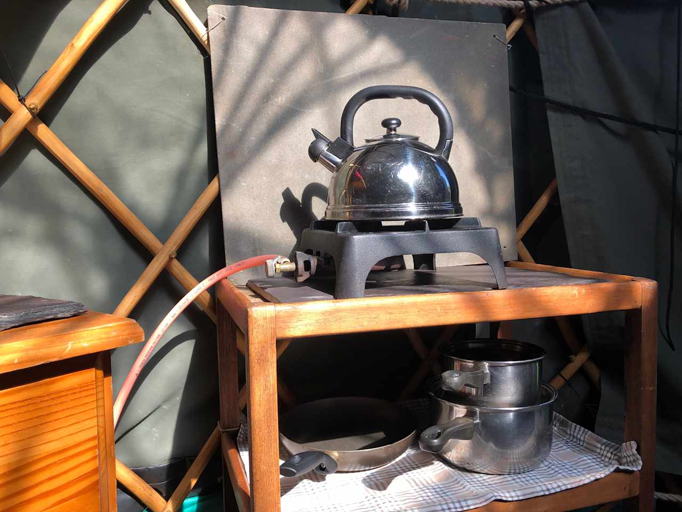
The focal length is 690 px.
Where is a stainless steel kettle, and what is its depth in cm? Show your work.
Location: (389, 166)
Opposite edges: (308, 153), (454, 174)
Size in the image = √((454 - 308)² + (174 - 153)²) = 148 px
True size ≈ 23.5 cm
Distance from the camera = focal length × true size / size in the image = 690 × 23.5 / 148 = 109.6 cm
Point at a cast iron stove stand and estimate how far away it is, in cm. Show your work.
Location: (399, 241)
Opposite edges: (301, 250), (499, 244)
Size in the image = √((499 - 301)² + (250 - 244)²) = 198 px
True size ≈ 29.4 cm
Distance from the camera = focal length × true size / size in the image = 690 × 29.4 / 198 = 102.5 cm
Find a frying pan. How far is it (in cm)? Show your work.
Location: (345, 435)
Opposite edges: (282, 443), (416, 425)
Size in the image = √((416 - 282)² + (443 - 425)²) = 135 px
True size ≈ 24.2 cm
Distance from the camera = focal length × true size / size in the image = 690 × 24.2 / 135 = 123.7 cm
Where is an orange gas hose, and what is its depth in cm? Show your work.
Location: (171, 319)
Opposite edges: (114, 426), (268, 254)
Size in the image = √((268 - 114)² + (426 - 254)²) = 231 px
True size ≈ 39.6 cm
Distance from the camera = focal length × true size / size in the image = 690 × 39.6 / 231 = 118.3 cm
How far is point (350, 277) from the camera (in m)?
0.971
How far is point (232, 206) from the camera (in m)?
1.313
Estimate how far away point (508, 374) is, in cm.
110.4
